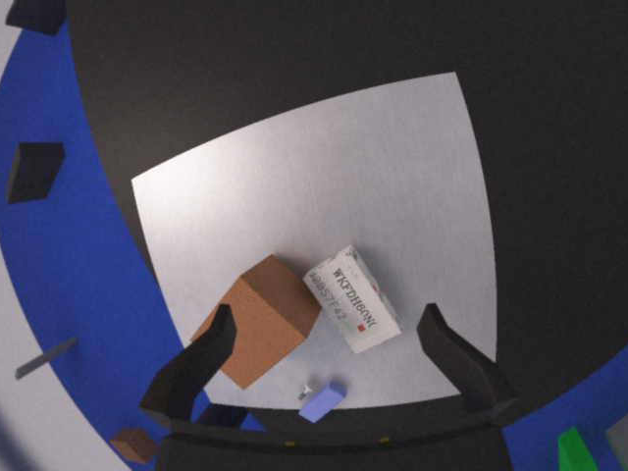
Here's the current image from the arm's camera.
Input: I'd like the distance from the camera to the block @ (323, 401).
(A) 8.3 cm
(B) 56.7 cm
(C) 15.7 cm
(D) 29.8 cm
Output: (D) 29.8 cm
Input: I want to know how far the box @ (353, 300) is from the block @ (323, 401).
(A) 72.3 cm
(B) 15.1 cm
(C) 33.0 cm
(D) 158.2 cm
Output: (B) 15.1 cm
Input: Please determine whether the surface at (389, 389) is closer to the camera than the box @ (353, 300).
(A) No
(B) Yes
Output: (A) No
Input: Tell me the distance from the viewpoint to the surface at (446, 81).
(A) 21.6 cm
(B) 73.3 cm
(C) 32.4 cm
(D) 48.8 cm
Output: (A) 21.6 cm
Input: From where this photo was taken, how far away is the surface at (322, 358)?
(A) 46.5 cm
(B) 30.2 cm
Output: (B) 30.2 cm
